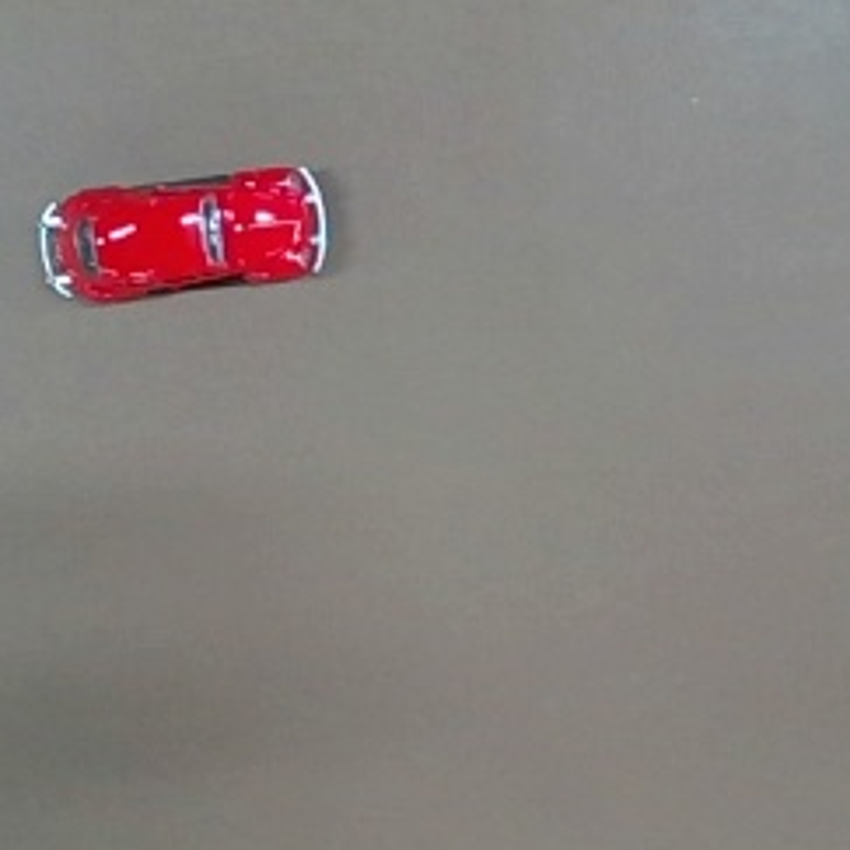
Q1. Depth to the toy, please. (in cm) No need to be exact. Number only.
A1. 54

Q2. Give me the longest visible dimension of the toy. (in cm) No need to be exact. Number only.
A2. 12

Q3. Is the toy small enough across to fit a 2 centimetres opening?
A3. No.

